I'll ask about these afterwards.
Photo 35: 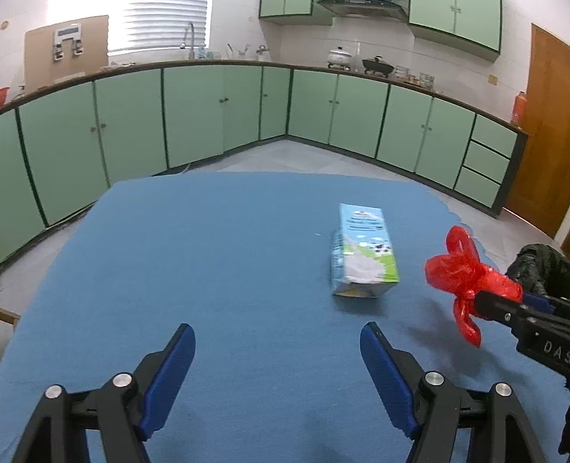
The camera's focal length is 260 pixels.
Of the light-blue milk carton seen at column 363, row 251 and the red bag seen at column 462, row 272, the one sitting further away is the light-blue milk carton.
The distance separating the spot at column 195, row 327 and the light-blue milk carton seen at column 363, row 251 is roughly 157 mm.
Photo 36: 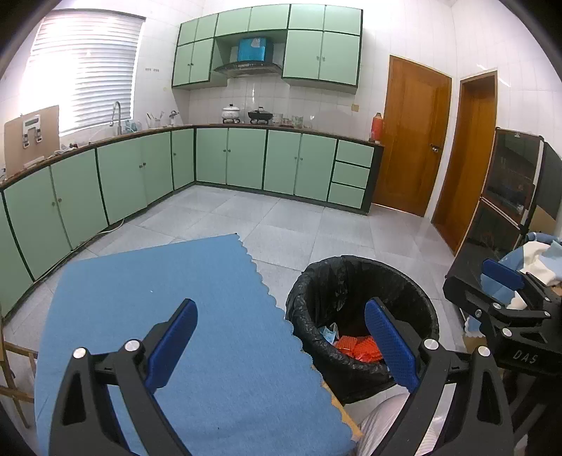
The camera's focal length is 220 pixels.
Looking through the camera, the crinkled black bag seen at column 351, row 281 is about 555 mm away.
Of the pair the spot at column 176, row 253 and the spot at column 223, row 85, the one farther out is the spot at column 223, row 85.
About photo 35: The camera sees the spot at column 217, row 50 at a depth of 1899 mm.
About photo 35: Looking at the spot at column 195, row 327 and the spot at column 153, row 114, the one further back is the spot at column 153, row 114.
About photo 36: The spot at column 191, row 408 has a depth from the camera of 211 mm.
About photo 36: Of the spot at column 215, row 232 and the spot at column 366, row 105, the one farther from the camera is the spot at column 366, row 105.
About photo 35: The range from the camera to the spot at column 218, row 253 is 254 mm.
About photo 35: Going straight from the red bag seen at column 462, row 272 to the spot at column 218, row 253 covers 221 mm.
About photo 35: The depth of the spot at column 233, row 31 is 1914 mm.
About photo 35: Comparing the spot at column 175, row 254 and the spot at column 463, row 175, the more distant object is the spot at column 463, row 175.
